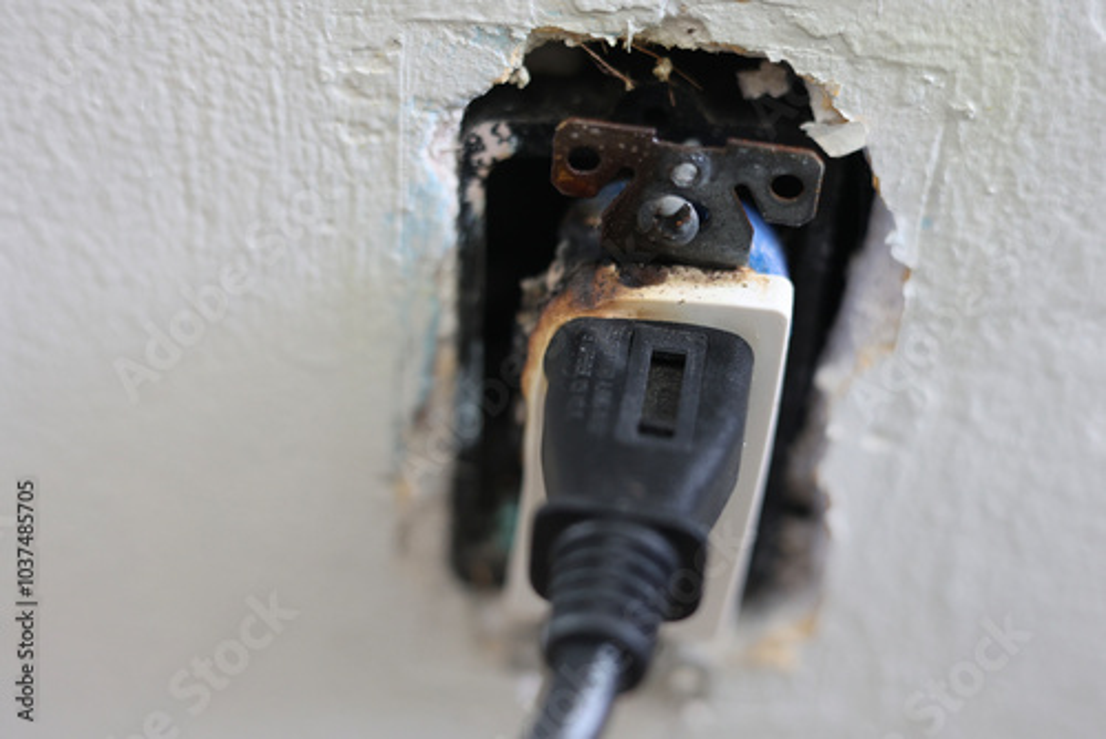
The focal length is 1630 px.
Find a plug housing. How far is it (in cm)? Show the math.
Position in the image: (642, 432)
Opposite edges: (547, 594), (669, 324)
Apparent span = √((669 - 547)² + (594 - 324)²) = 296 px
Actual span ≈ 4.3 cm
Depth = focal length × actual span / apparent span = 1630 × 4.3 / 296 = 23.7 cm
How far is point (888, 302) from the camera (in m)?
0.283
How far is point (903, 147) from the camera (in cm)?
26.3
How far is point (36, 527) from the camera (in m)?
0.307
